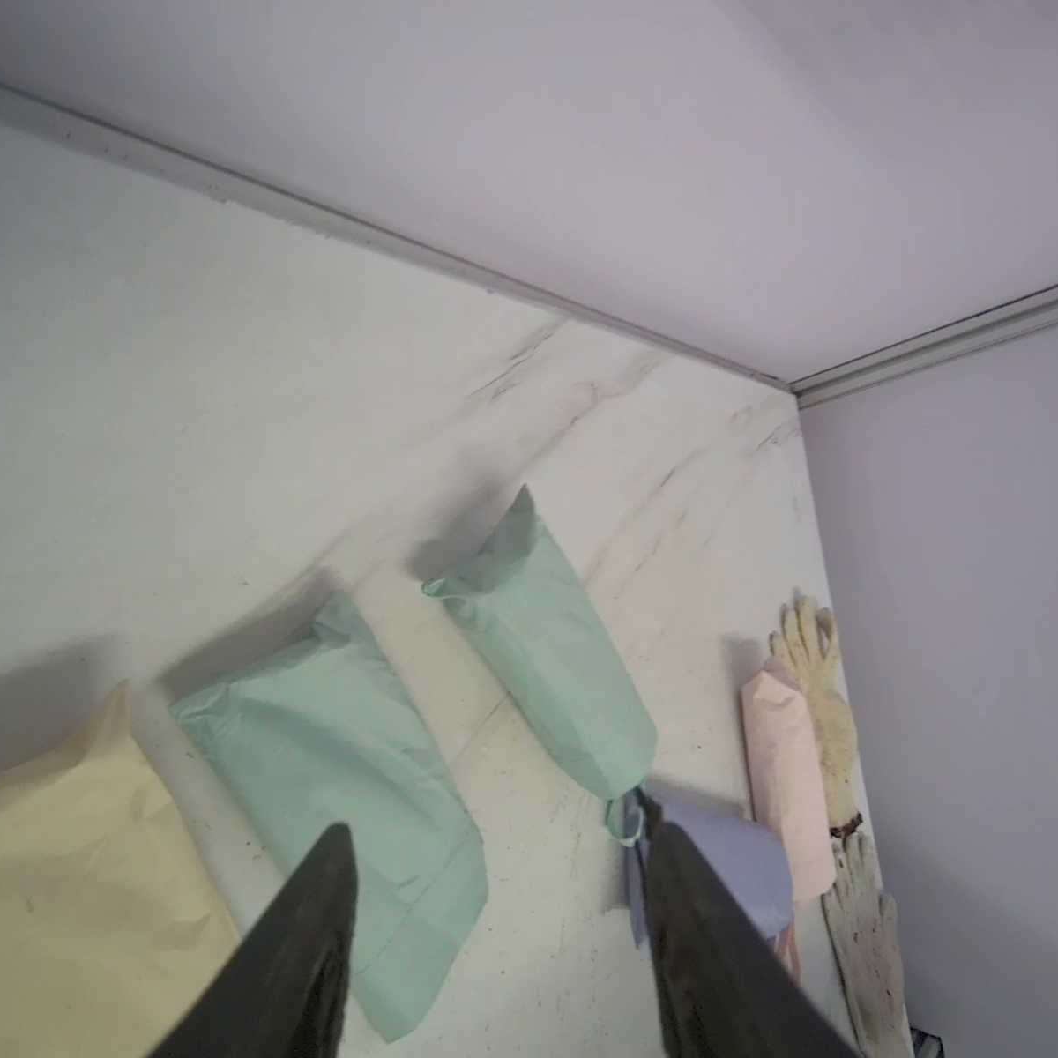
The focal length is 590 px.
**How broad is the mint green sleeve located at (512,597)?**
For the mint green sleeve located at (512,597), the width is 7 centimetres.

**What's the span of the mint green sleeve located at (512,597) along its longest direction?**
Based on the photo, the length of the mint green sleeve located at (512,597) is estimated at 17 centimetres.

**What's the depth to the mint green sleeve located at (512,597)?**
The distance between the camera and the mint green sleeve located at (512,597) comes out to 32 centimetres.

